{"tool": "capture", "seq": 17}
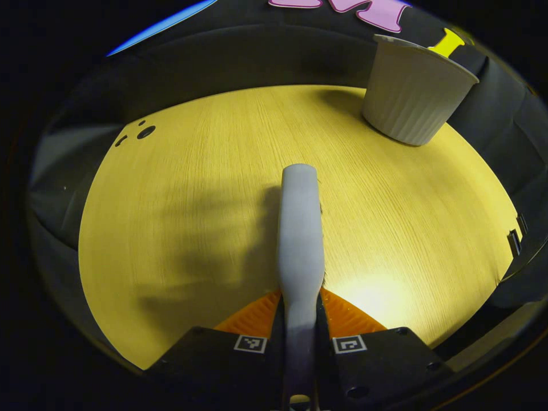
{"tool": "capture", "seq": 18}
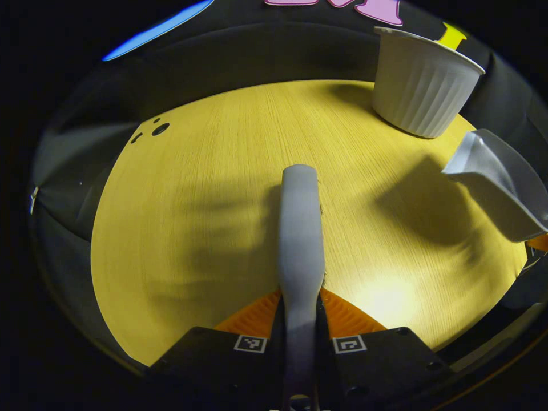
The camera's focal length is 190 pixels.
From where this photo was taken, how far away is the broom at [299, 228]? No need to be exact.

122 millimetres

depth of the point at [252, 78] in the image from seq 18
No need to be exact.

338 millimetres

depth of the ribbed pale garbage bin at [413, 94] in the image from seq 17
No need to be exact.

166 millimetres

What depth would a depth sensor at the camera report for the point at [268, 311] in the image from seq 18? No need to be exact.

99 millimetres

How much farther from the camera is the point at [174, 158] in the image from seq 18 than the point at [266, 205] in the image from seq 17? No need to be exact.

59 millimetres

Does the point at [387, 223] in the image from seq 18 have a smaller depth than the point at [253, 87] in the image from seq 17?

yep

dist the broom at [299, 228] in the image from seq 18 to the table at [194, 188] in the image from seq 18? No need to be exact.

169 millimetres

